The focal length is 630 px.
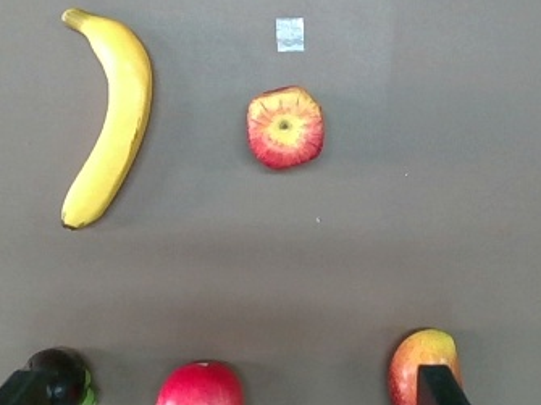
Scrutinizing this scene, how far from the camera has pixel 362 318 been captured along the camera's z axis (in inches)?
22.93

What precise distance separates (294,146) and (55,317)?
27.5cm

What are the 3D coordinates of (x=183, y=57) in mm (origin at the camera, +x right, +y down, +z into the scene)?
(-78, -130, 550)

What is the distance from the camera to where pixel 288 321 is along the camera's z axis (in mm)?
583

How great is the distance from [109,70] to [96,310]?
0.720 feet

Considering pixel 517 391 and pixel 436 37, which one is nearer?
pixel 436 37

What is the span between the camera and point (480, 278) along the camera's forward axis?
0.577m

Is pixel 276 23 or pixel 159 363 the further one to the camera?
pixel 159 363

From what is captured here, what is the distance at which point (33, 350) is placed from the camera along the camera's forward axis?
0.588 meters

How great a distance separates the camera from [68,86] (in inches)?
21.79

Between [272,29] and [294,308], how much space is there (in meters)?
0.253

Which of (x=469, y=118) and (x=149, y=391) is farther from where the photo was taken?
(x=149, y=391)

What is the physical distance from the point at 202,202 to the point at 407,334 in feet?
0.732

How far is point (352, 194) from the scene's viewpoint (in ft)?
1.860

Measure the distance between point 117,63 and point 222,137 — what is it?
11.2 centimetres

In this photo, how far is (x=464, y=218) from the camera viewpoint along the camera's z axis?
1.868 ft

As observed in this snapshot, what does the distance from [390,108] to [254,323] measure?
23.1 cm

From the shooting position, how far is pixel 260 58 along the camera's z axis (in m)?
0.550

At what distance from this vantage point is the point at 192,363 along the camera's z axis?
575mm

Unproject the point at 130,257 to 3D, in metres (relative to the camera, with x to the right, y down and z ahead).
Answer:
(-0.127, 0.049, 0.576)

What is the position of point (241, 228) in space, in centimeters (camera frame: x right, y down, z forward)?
(-2.6, 2.2, 57.2)
